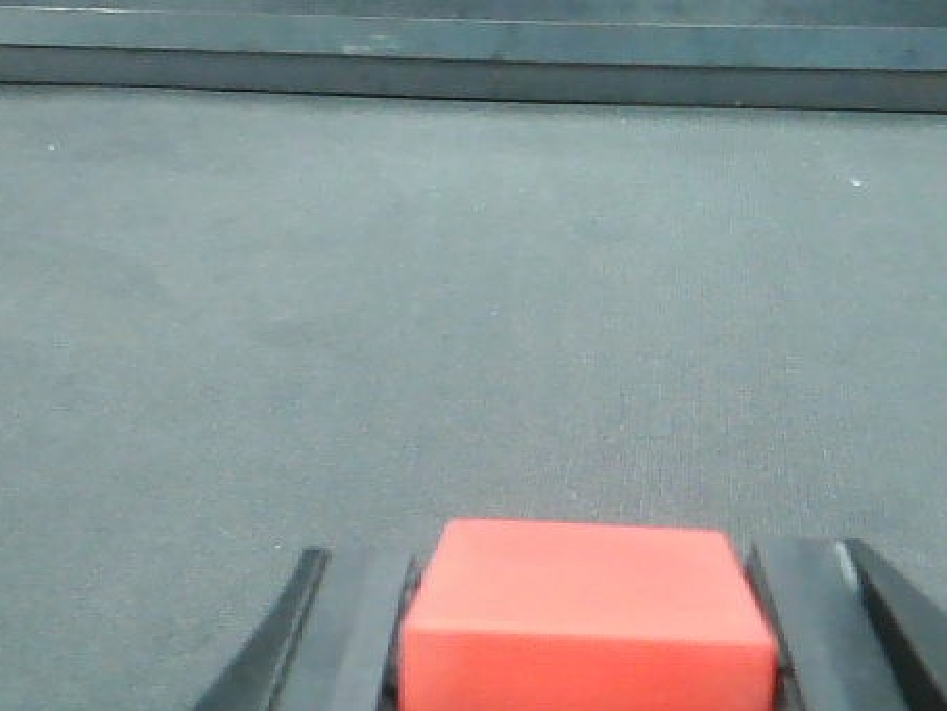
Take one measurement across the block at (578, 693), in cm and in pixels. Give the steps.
True span ≈ 3.2 cm
Edges: (401, 693), (772, 693)
Apparent span = 772 − 401 = 371 px
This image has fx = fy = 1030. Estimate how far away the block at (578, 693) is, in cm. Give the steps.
Depth = focal length × true span / apparent span = 1030 × 3.2 / 371 = 8.9 cm
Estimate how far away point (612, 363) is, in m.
0.602
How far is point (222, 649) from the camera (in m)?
0.422
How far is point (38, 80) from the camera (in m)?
1.052
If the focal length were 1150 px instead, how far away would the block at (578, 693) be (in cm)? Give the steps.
Depth = focal length × true span / apparent span = 1150 × 3.2 / 371 = 9.9 cm
